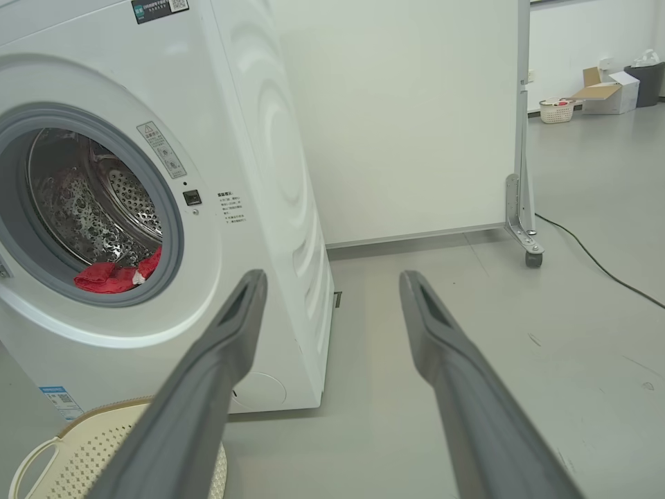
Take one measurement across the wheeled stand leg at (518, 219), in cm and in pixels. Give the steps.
True size ≈ 24.5 cm
Endpoints: (506, 184), (534, 266)
Apparent size = √((534 - 506)² + (266 - 184)²) = 87 px
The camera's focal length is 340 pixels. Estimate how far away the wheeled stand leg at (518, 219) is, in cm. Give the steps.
Depth = focal length × true size / apparent size = 340 × 24.5 / 87 = 95.7 cm
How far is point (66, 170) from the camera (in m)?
0.583
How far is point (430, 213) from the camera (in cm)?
101.6
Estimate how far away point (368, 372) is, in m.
0.717
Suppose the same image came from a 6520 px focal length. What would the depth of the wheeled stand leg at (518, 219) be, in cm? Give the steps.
Depth = focal length × true size / apparent size = 6520 × 24.5 / 87 = 1836.1 cm
